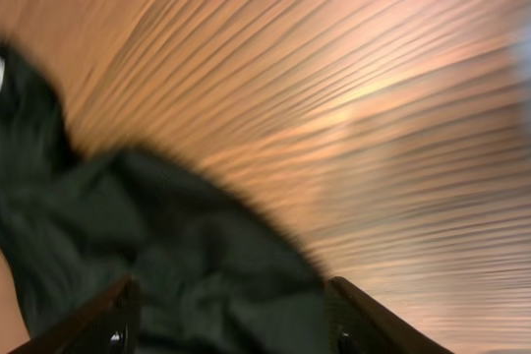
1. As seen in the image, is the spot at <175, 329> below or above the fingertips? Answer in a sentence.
The spot at <175, 329> appears below the fingertips in the image.
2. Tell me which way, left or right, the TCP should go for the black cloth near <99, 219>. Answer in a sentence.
Horizontally, the black cloth near <99, 219> is offset from the gripper to the left.
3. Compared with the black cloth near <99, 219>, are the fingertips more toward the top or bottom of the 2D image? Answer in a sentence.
The fingertips are closer to the bottom edge than the black cloth near <99, 219>.
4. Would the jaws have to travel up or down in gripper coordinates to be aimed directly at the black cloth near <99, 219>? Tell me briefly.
Shift down.
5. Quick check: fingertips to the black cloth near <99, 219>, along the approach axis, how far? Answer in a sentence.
Along the gripper's pointing direction, the black cloth near <99, 219> lies ahead of the fingertips by 9.1 in.
